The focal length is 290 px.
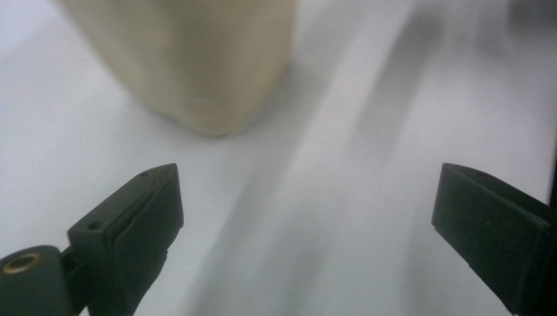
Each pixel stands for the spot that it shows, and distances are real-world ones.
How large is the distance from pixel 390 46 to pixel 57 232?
8.65 inches

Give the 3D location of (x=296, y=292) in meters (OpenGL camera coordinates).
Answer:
(0.008, -0.061, -0.129)

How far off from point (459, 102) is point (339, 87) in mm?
76

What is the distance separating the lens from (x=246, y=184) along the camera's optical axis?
148mm

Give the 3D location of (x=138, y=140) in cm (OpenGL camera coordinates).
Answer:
(-7.6, 1.0, -15.4)

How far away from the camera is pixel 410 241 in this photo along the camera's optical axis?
14.1 centimetres

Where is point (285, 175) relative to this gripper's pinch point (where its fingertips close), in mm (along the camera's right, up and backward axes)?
(-6, -2, -38)

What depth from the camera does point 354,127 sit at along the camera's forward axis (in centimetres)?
16.6

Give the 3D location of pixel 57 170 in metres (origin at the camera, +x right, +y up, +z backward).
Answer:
(-0.114, -0.006, -0.145)

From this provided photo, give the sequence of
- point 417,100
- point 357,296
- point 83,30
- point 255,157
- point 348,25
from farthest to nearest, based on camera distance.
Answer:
point 348,25 > point 417,100 > point 255,157 > point 357,296 > point 83,30

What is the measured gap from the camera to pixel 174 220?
0.09 metres

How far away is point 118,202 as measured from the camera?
6.8 centimetres

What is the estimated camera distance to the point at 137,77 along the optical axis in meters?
0.12

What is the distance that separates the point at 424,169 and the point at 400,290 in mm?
66

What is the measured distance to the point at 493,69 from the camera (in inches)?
7.47

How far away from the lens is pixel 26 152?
14.8cm

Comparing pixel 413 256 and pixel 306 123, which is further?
pixel 306 123

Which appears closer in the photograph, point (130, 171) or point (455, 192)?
point (455, 192)

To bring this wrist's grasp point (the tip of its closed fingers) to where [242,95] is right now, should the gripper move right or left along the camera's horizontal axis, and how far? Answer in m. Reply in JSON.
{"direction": "left", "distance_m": 0.027}

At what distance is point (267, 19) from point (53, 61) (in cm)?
14.2

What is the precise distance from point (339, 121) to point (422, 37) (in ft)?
0.31

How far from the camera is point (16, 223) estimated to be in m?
0.13

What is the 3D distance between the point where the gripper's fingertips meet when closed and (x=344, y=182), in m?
0.05

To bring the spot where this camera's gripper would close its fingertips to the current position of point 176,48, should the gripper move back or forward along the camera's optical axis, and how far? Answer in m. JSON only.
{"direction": "back", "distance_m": 0.021}

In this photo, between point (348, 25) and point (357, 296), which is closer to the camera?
point (357, 296)

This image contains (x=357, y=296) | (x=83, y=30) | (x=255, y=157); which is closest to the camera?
(x=83, y=30)

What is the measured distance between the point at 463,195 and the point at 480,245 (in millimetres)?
14
